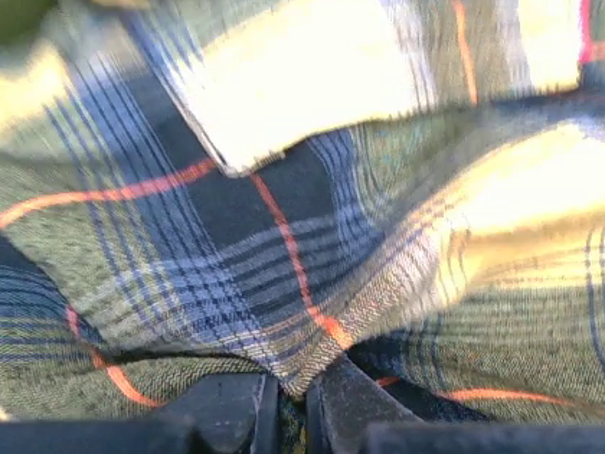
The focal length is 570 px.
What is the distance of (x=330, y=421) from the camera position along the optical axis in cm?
7.5

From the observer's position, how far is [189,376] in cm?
10.2

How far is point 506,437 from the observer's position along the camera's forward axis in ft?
0.109

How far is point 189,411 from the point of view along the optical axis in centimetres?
8.0

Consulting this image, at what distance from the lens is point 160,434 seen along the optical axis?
0.111 ft

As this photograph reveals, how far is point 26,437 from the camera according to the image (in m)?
0.033

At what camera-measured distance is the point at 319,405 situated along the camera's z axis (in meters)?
0.084

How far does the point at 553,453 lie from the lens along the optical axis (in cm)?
3.2

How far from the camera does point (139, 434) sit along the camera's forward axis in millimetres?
33
